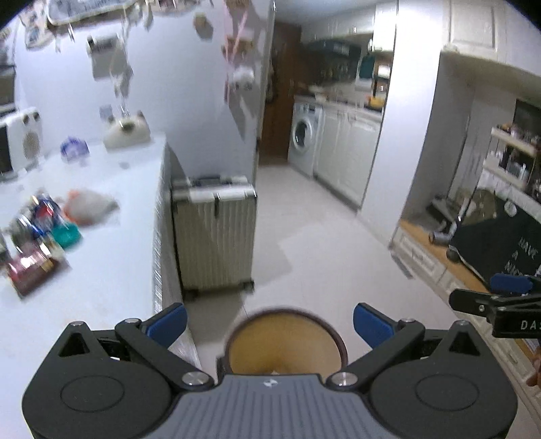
| extra camera distance the point at (x=332, y=234) compared to the point at (x=351, y=359) | 0.8 metres |
| the point at (x=342, y=241) observed depth | 1.8 metres |
| depth of the point at (x=341, y=100) | 2.5 metres |
| the point at (x=96, y=340) vs the point at (x=445, y=303) nearer | The point at (x=96, y=340) |
| estimated depth of the point at (x=430, y=139) | 1.3 metres |
